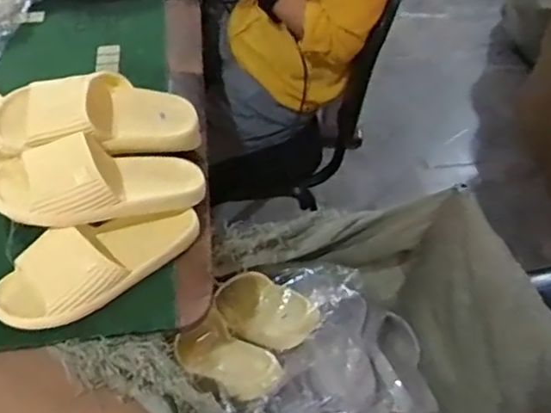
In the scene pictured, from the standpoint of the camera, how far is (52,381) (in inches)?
25.42

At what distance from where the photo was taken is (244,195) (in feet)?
4.345

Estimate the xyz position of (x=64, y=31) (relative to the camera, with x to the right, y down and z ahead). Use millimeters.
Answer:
(-412, -341, 1177)

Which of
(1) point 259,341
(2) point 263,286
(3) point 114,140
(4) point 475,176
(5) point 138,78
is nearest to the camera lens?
(3) point 114,140

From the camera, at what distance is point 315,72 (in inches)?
50.82

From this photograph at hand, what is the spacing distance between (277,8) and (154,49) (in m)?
0.247

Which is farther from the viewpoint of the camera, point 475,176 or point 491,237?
point 475,176

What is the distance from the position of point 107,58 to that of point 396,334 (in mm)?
730

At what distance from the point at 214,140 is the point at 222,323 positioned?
489mm

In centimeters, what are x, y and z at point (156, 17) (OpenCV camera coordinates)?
(-22.7, -36.0, 115.4)

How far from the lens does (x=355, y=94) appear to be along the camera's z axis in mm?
1314

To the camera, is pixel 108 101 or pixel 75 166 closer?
pixel 75 166

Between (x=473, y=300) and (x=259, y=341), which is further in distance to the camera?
(x=259, y=341)

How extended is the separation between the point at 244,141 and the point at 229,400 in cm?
62.6

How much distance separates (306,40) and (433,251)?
1.655 feet

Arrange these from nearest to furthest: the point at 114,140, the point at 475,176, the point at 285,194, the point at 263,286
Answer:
the point at 114,140 < the point at 263,286 < the point at 285,194 < the point at 475,176

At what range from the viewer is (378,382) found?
86.2 cm

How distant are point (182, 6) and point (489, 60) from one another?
1541mm

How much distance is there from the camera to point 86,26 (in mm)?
1174

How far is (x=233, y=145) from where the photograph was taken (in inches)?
49.11

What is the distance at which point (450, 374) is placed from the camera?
0.955m

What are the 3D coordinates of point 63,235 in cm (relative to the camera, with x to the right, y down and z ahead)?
(-24.8, 3.4, 70.5)

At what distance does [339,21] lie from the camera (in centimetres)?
117.2
